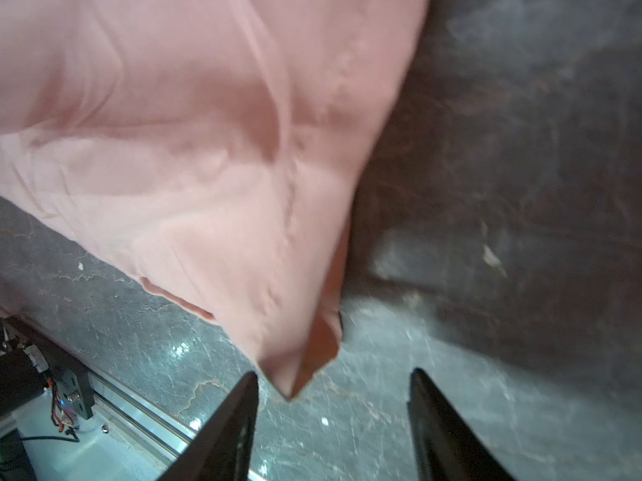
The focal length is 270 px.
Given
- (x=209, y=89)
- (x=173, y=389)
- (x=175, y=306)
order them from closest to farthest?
(x=209, y=89), (x=175, y=306), (x=173, y=389)

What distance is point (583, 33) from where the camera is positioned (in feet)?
0.229

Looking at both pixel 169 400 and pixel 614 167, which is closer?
pixel 614 167

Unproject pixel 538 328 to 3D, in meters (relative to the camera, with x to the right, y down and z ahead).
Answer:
(0.077, 0.029, 0.094)

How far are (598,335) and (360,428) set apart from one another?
112mm

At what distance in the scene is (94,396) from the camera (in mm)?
327

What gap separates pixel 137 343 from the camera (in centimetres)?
24.3

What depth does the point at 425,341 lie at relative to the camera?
0.378 feet

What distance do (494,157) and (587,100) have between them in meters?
0.025

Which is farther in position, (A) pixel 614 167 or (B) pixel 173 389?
(B) pixel 173 389

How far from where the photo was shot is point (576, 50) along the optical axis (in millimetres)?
71

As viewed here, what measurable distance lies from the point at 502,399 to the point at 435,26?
0.131 m

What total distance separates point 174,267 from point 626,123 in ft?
0.597

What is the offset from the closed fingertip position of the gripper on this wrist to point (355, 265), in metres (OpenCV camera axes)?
(0.013, -0.038, 0.026)

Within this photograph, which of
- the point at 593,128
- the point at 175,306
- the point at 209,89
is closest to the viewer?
the point at 593,128

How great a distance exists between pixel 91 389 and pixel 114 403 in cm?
4.7

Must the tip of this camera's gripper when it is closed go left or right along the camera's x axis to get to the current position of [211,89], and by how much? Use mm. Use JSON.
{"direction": "left", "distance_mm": 43}

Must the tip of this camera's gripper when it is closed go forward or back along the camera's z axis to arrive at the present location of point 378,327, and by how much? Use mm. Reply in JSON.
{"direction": "forward", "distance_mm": 29}

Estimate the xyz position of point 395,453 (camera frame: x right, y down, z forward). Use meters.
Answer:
(0.038, 0.102, 0.139)

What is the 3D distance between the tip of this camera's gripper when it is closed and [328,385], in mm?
59

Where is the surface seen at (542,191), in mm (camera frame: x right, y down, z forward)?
(71, -15, 83)

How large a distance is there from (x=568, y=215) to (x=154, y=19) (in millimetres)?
169

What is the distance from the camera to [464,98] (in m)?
0.086

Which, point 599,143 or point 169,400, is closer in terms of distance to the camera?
point 599,143

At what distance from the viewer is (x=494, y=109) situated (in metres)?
0.083

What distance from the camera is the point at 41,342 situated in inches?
13.58

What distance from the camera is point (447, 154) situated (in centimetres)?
9.3
